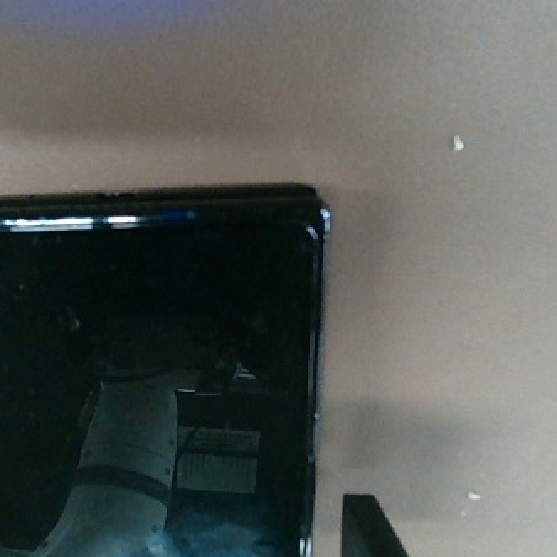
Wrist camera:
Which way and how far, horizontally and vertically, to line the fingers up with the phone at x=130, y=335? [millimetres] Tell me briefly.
You'd go 2mm to the left and 53mm up.
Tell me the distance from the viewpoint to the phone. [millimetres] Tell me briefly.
I'd say 120mm.
